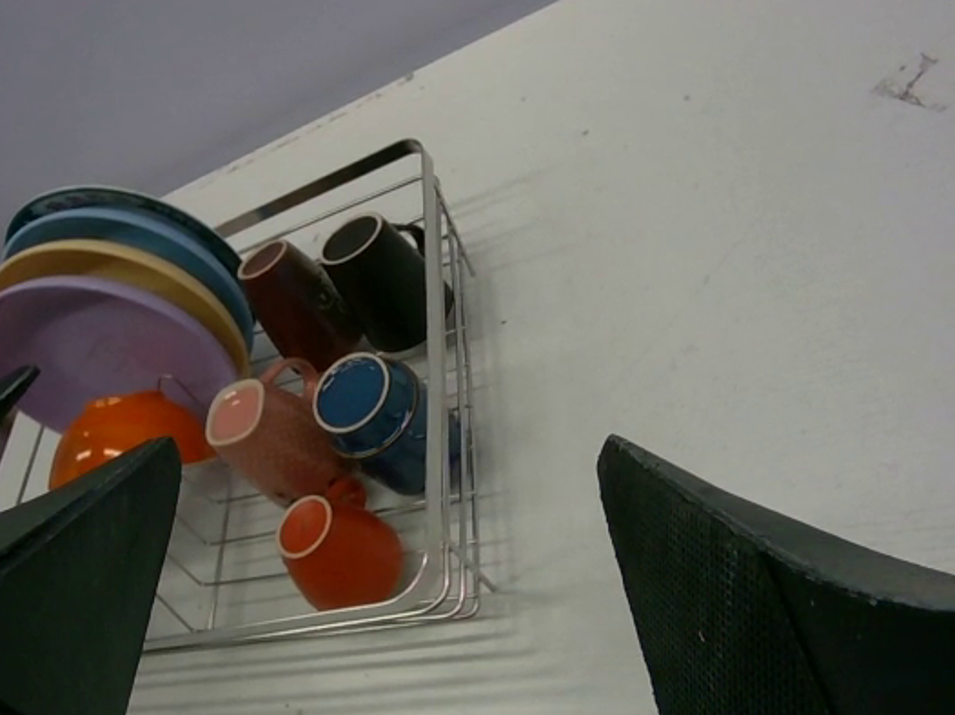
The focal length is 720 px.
The position of the black cup @ 373,267, relative to the pink cup @ 264,430 in the camera's left/right, up/down and forward/back directions, is 2.4 inches to the right, 3.9 inches up and 1.6 inches forward.
The gripper is, relative to the orange bowl @ 115,425 in this image, on the right.
To reach the orange bowl @ 115,425, the orange cup @ 342,554 would have to move horizontally in the image, toward the left.
The vertical direction in the picture that takes the brown cup @ 296,303 to the orange cup @ 342,554 is down.
As seen in the photo, from the gripper the blue cup @ 369,398 is off to the left.
